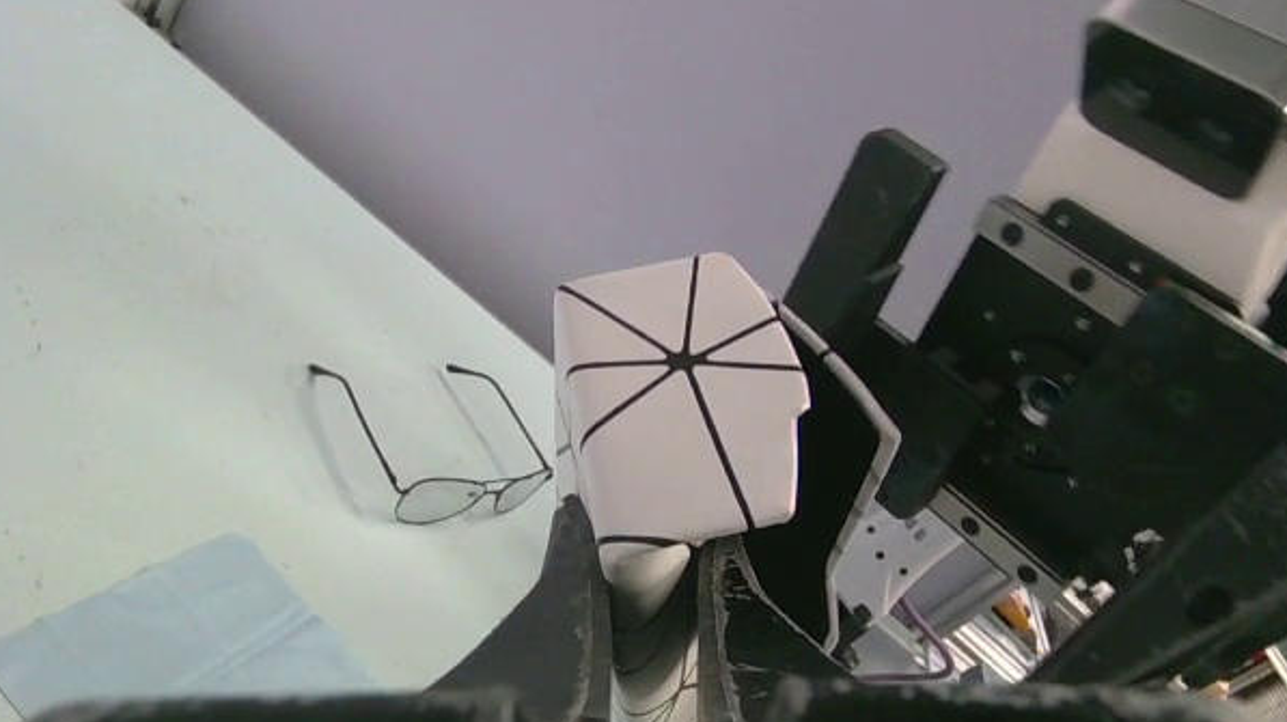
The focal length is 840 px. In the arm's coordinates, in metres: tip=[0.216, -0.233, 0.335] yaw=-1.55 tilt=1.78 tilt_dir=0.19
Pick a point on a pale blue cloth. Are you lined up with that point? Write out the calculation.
Pale blue cloth: at (212, 621)
Where the gripper would land if lowered straight down: below the image
Error right in the image ≈ -0.044 m
Error up in the image ≈ 0.181 m
Image right, in the arm's axes = (cos(yaw), sin(yaw)) = (cos(-1.55), sin(-1.55)) = (0.021, -1.000)
Image up, in the arm's axes = (-sin(yaw), cos(yaw)) = (1.000, 0.021)
Move = error right · image right + error up · image up = -0.044 · (0.021, -1.000) + 0.181 · (1.000, 0.021) = (0.180, 0.048) m
Target = tip + move = (0.216, -0.233) + (0.180, 0.048) = (0.396, -0.185) m
Length of the move = √(0.180² + 0.048²) = 0.186 m
Lined up (within 0.02 m)? 0.186 ≥ 0.02, so no
